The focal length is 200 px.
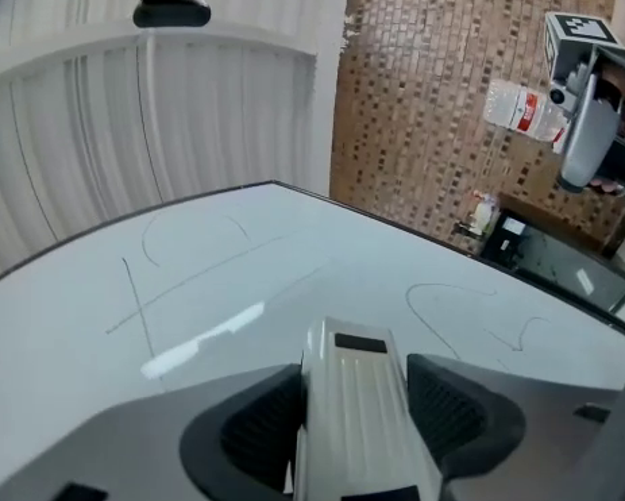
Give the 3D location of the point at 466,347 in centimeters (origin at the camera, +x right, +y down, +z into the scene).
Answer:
(13.7, 9.1, 14.1)

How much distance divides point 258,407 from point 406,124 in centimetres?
171.9

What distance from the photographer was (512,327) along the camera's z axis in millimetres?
151

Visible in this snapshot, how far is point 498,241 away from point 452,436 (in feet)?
4.18

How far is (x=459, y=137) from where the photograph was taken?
106.2 cm

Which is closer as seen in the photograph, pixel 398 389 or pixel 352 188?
pixel 398 389

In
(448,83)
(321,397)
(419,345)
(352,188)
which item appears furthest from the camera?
(352,188)

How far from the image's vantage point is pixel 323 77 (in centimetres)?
150.7

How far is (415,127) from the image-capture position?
124.2 cm

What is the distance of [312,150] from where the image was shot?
197.5cm

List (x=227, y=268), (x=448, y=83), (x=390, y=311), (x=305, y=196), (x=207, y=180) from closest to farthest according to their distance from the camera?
1. (x=390, y=311)
2. (x=227, y=268)
3. (x=305, y=196)
4. (x=448, y=83)
5. (x=207, y=180)

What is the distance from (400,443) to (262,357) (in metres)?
0.11

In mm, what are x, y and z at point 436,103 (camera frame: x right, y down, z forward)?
(804, -1042, 1059)

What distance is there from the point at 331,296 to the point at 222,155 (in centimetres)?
174.4

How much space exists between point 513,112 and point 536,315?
1.14 metres

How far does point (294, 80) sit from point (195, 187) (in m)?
1.32

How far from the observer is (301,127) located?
2.00m

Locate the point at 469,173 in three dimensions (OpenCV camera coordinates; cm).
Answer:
(108.1, -56.8, 112.5)

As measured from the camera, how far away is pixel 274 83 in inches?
60.29

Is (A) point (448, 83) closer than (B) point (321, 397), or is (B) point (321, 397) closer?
(B) point (321, 397)

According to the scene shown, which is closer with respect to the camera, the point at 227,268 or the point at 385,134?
the point at 227,268

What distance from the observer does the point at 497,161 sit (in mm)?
952

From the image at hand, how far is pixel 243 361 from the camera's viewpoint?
13.9 centimetres
